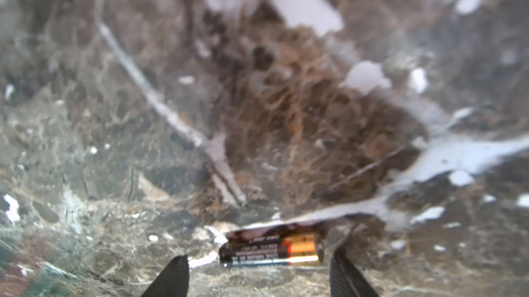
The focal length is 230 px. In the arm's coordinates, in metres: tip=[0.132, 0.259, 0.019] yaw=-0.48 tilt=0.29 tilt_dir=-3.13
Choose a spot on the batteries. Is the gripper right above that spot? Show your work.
Batteries: pixel (272, 249)
Spot straight below the gripper: (257, 265)
Offset right in the picture ~ 0.006 m
Offset up in the picture ~ 0.011 m
Picture right, in the arm's axes = (cos(yaw), sin(yaw)) = (cos(-0.48), sin(-0.48)) = (0.887, -0.462)
Picture up, in the arm's axes = (-sin(yaw), cos(yaw)) = (0.462, 0.887)
Move = offset right * picture right + offset up * picture up = 0.006 * (0.887, -0.462) + 0.011 * (0.462, 0.887) = (0.010, 0.007) m
New position = tip + move = (0.132, 0.259) + (0.010, 0.007) = (0.142, 0.266) m
Distance to move = sqrt(0.010**2 + 0.007**2) = 0.012 m
Lined up (within 0.02 m)? 0.012 < 0.02, so yes
